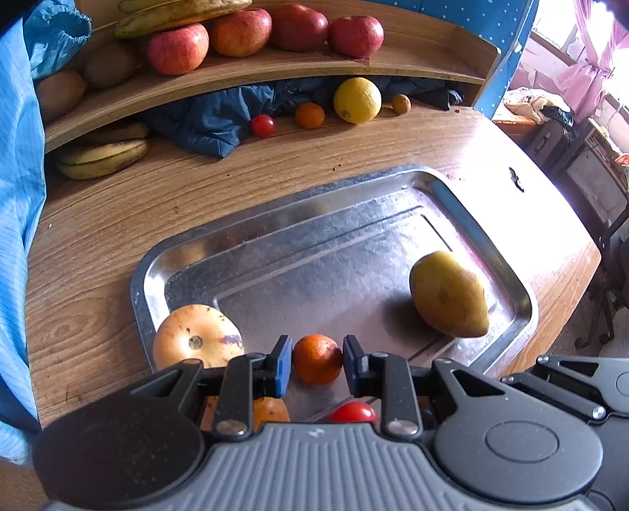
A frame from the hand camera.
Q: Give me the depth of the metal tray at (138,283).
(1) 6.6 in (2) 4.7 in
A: 1
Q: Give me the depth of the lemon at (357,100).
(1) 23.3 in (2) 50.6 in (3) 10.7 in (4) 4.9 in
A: 3
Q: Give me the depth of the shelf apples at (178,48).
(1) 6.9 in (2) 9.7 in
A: 1
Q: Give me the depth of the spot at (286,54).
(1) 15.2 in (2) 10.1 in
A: 2
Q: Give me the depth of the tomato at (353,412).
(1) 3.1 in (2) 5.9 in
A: 2
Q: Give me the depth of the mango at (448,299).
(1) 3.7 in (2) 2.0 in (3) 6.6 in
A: 3
